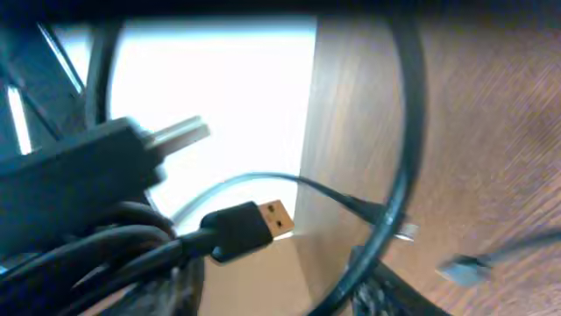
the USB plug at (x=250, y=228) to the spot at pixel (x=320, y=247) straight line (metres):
0.62
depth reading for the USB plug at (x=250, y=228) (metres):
0.10
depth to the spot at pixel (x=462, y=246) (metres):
0.25
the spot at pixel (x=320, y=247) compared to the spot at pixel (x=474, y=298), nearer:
spot at pixel (x=474, y=298)
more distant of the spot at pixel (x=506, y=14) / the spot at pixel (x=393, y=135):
spot at pixel (x=393, y=135)
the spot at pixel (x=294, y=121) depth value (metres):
0.61
